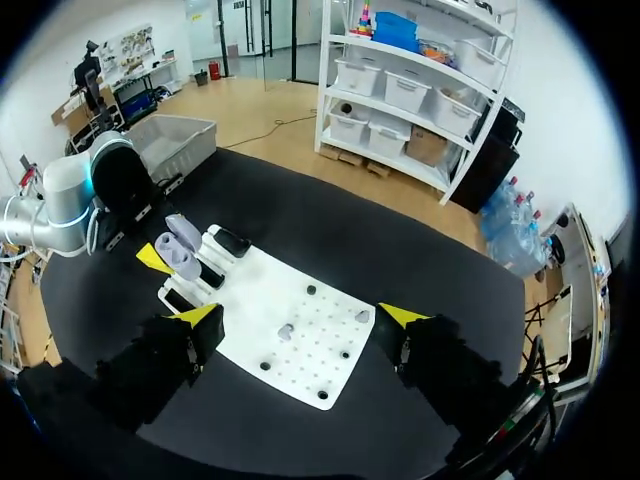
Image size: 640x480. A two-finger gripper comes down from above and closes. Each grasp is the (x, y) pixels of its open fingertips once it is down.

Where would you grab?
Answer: [[351, 309], [365, 331]]

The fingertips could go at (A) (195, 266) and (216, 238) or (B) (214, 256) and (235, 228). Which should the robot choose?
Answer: B

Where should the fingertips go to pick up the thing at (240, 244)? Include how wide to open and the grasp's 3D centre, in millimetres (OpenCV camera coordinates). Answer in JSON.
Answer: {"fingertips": [[224, 259], [243, 236]], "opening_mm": 48, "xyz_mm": [-110, 22, 308]}

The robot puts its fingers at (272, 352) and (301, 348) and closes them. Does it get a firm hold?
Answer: No

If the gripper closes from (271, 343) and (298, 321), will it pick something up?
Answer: Yes

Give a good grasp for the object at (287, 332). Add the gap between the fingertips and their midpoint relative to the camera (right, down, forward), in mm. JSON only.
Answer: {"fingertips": [[271, 335], [299, 333]], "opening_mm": 36, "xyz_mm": [-27, 127, 242]}

